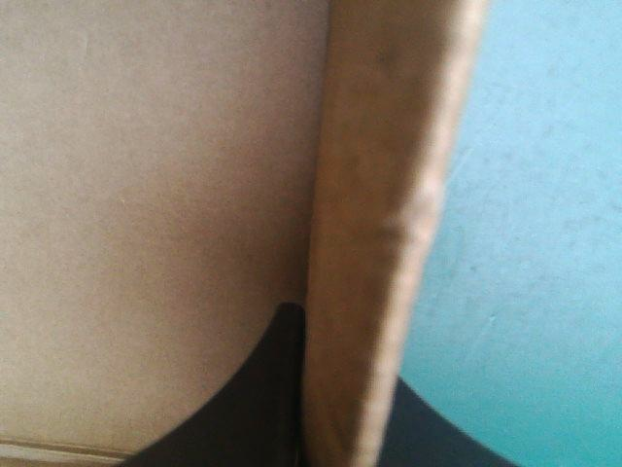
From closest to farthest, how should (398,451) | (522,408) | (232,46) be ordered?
1. (398,451)
2. (232,46)
3. (522,408)

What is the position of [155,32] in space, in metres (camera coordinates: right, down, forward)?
(-0.041, -0.048, 0.130)

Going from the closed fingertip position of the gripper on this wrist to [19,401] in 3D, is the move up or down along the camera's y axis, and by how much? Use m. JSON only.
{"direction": "down", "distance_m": 0.028}

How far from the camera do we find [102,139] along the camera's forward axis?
0.445ft

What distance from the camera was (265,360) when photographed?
8.9 cm

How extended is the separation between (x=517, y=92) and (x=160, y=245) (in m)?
0.113

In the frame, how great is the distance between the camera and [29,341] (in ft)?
0.489

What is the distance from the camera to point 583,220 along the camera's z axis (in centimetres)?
14.7

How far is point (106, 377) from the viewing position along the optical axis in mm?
153

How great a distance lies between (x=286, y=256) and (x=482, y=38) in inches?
3.27

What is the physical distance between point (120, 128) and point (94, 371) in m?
0.077

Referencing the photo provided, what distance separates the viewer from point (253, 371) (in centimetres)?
8.6

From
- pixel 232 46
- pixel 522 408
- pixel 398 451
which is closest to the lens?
pixel 398 451

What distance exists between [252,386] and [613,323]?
0.132 metres

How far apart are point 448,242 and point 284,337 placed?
70 millimetres

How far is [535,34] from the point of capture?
134 mm

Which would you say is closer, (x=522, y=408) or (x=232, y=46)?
(x=232, y=46)

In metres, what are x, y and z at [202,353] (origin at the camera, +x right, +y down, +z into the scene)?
(-0.034, 0.045, 0.153)

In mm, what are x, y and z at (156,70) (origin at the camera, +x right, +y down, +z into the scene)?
(-42, -38, 132)

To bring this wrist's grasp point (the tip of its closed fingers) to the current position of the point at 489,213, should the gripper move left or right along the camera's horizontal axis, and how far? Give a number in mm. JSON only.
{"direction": "right", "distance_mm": 53}

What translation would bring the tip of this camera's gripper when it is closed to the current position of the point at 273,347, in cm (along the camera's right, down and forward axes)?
(-0.8, -0.5, -2.8)

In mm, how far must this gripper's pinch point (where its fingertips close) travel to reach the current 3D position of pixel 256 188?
46

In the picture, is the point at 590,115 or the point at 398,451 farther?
the point at 590,115

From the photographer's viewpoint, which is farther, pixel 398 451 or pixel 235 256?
pixel 235 256

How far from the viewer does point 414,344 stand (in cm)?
15.5

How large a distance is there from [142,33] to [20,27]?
31mm

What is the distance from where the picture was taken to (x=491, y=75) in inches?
5.35
